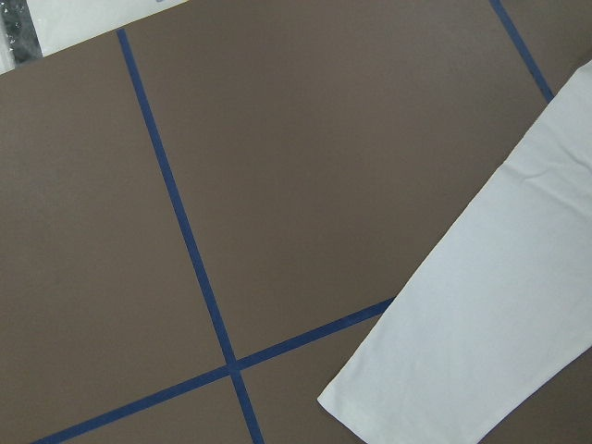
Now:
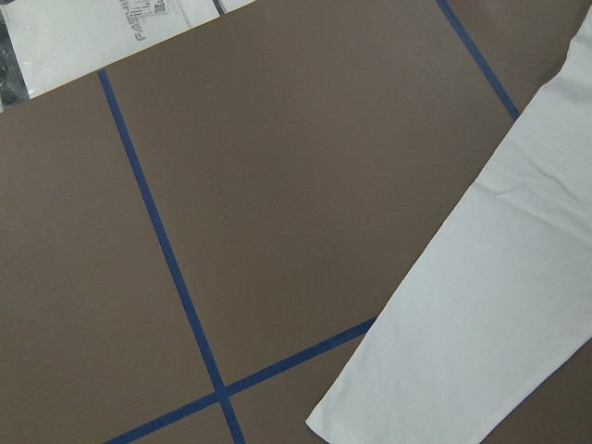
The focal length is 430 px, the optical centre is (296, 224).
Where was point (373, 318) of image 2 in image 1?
[390, 298]
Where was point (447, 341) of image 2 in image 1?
[465, 325]
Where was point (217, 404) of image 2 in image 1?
[228, 377]
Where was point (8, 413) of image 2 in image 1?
[16, 376]
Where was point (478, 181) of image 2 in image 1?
[507, 163]
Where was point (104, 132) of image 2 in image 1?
[121, 94]
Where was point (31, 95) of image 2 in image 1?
[45, 54]
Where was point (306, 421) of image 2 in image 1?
[318, 398]
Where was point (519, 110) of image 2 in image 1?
[553, 92]
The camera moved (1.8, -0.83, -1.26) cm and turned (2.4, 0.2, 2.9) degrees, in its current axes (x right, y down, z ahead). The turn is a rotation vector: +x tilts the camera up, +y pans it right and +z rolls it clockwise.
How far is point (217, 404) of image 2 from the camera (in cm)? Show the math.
In image 1: (228, 377)
Lens distortion: small
Without the rotation = (228, 377) rotated by (-2.4, -0.2, -2.9) degrees = (234, 401)
Shift in x = 234 - 217 = 17 px
Pixels from centre = 234 - 296 = -62 px
Depth = (focal length * move right - pixels from centre * move ahead) / shift = (430 * 1.8 - (-62) * (-1.26)) / 17 = (774 - 78.12) / 17 = 695.88 / 17 = 40.9 cm
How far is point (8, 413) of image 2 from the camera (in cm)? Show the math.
In image 1: (16, 376)
Lens distortion: small
Without the rotation = (16, 376) rotated by (-2.4, -0.2, -2.9) degrees = (18, 411)
Shift in x = 18 - 8 = 10 px
Pixels from centre = 18 - 296 = -278 px
Depth = (focal length * move right - pixels from centre * move ahead) / shift = (430 * 1.8 - (-278) * (-1.26)) / 10 = (774 - 350.28) / 10 = 423.72 / 10 = 42.4 cm
